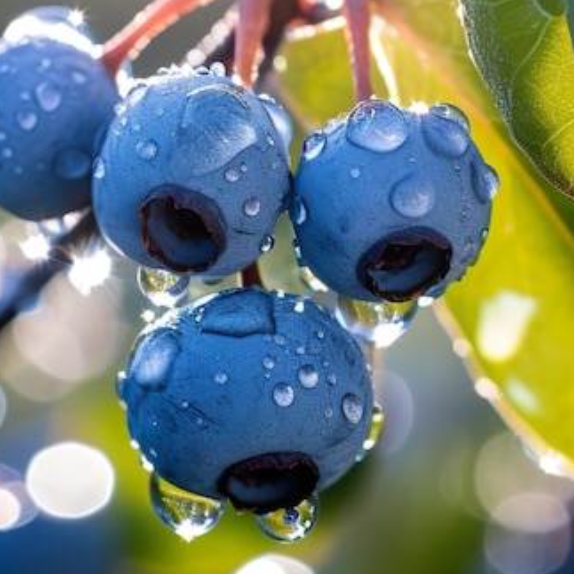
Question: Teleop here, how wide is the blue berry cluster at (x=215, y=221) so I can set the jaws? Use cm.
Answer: 3 cm

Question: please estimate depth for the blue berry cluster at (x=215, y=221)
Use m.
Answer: 0.11 m

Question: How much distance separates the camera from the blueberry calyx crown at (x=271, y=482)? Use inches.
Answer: 4 in

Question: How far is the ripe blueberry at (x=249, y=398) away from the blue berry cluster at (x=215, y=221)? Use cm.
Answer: 1 cm

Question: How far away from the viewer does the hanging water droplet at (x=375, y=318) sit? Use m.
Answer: 0.12 m

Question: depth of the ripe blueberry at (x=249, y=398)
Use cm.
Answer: 11 cm

